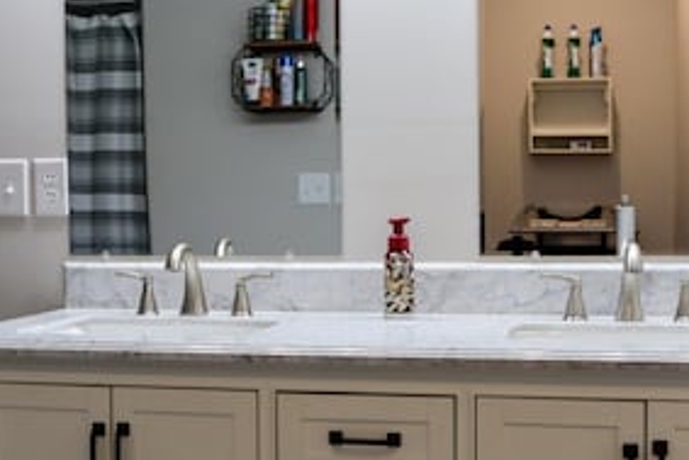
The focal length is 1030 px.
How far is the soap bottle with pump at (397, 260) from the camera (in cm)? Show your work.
Edge pixels: (399, 216), (399, 314)
Actual size ≈ 19.5 cm
Size in pixels = 314 − 216 = 98 px
Distance = focal length × actual size / size in pixels = 1030 × 19.5 / 98 = 204.9 cm
